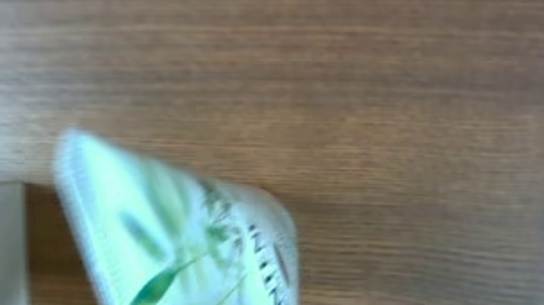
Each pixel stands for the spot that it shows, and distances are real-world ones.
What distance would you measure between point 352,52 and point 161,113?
9.4 cm

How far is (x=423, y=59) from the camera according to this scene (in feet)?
0.926

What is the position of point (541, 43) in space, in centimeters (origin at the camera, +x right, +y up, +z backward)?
(11.9, 4.8, -28.2)

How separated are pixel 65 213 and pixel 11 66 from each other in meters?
0.079

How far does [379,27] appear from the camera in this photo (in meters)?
0.283

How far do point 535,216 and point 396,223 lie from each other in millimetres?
62

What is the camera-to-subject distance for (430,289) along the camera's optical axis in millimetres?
280

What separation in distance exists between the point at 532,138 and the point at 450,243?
0.195 feet

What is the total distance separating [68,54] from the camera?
11.13 inches

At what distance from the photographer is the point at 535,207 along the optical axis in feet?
0.922

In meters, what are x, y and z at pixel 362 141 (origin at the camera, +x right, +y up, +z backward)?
(0.041, 0.004, -0.282)

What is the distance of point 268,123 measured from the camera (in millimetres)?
282

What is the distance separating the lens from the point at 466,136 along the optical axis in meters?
0.282

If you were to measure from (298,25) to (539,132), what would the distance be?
119 millimetres

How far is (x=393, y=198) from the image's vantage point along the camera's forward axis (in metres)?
0.281

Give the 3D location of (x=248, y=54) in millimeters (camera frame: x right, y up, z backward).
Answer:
(-12, 46, -282)

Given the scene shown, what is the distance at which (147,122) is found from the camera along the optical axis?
282mm
